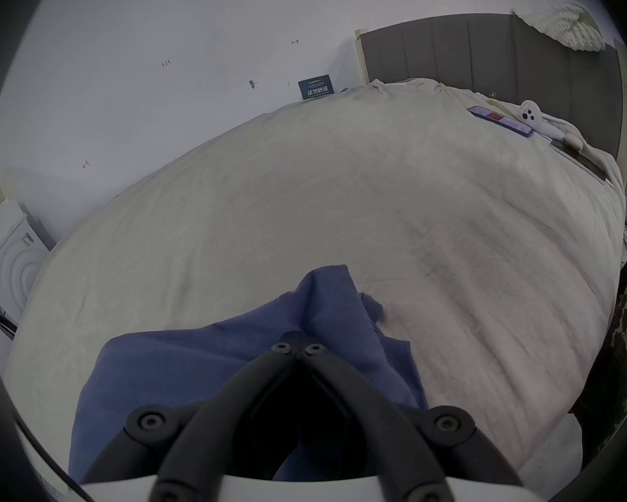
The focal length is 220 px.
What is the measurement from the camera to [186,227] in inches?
10.62

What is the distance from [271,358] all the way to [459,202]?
0.224 m

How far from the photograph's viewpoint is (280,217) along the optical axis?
9.26 inches

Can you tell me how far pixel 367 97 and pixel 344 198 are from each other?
1.892 feet

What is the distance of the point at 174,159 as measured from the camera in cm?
83.0

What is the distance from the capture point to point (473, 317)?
0.385 ft

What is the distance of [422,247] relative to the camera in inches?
6.61

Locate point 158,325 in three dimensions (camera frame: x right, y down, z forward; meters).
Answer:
(-0.148, 0.074, 0.165)

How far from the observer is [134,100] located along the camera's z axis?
590mm

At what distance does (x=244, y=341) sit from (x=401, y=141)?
1.141 feet

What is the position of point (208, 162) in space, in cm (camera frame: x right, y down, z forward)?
(-26.9, -22.7, 47.9)

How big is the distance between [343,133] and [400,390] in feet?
1.354

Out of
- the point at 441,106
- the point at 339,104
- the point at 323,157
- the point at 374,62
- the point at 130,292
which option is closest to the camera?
the point at 130,292

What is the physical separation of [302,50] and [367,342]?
3.981ft

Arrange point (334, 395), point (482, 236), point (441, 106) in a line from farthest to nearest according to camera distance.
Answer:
1. point (441, 106)
2. point (482, 236)
3. point (334, 395)

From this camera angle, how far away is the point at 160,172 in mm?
664

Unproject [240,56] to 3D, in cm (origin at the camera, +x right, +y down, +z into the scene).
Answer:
(-32.5, -89.0, 67.7)

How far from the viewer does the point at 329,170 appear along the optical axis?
0.284 m

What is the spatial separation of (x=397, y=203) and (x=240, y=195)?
213 millimetres

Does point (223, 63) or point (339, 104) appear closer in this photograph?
point (339, 104)

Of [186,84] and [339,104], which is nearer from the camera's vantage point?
[339,104]

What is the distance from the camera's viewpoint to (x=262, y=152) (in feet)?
1.333

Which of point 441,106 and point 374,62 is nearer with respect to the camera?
point 441,106
